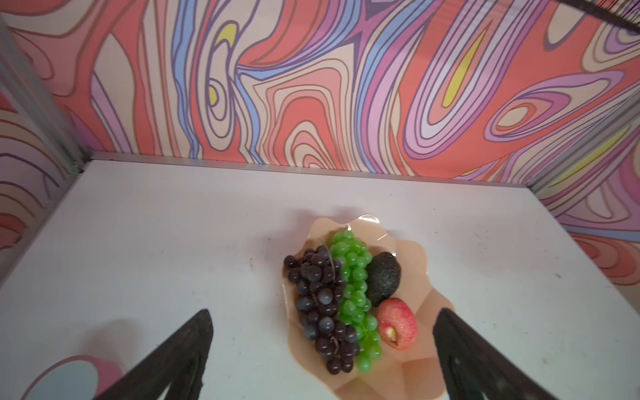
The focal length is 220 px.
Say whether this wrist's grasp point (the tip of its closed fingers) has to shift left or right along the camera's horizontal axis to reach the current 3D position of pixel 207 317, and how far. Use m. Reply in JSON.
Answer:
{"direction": "left", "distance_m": 0.046}

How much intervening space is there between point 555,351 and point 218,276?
0.582 metres

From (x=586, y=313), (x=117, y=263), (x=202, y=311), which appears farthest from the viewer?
(x=586, y=313)

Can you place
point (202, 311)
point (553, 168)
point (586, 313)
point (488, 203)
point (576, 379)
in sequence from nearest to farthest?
point (202, 311)
point (576, 379)
point (586, 313)
point (488, 203)
point (553, 168)

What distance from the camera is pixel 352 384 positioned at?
27.1 centimetres

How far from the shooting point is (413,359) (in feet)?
1.004

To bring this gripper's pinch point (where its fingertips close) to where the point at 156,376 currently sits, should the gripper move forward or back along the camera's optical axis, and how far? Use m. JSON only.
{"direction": "back", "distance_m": 0.030}

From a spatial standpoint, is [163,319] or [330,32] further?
[330,32]

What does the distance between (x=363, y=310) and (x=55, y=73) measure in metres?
0.596

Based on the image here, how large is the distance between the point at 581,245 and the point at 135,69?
1.101 metres

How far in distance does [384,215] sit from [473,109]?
305 millimetres

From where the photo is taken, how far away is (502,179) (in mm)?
692

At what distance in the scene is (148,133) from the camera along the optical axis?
449 mm

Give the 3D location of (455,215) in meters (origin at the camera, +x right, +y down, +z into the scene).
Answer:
(0.325, 0.043, 0.543)

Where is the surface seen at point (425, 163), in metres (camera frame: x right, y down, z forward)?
(0.283, -0.085, 0.607)

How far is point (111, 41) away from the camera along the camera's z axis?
340 millimetres

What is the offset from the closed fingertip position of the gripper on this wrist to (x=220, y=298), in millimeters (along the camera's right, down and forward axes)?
(-147, 89, 235)

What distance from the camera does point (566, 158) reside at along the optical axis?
637 millimetres

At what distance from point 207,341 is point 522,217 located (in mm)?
764

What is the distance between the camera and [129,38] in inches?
13.43

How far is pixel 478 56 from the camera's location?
0.427m

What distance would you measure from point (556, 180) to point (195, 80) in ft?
3.219

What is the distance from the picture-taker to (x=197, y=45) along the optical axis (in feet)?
1.180

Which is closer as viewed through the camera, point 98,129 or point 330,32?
point 330,32

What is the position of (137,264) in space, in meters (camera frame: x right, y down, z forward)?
(-0.275, 0.095, 0.334)

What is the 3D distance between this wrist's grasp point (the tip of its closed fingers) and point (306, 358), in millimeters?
205

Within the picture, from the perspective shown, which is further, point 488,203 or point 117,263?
point 488,203
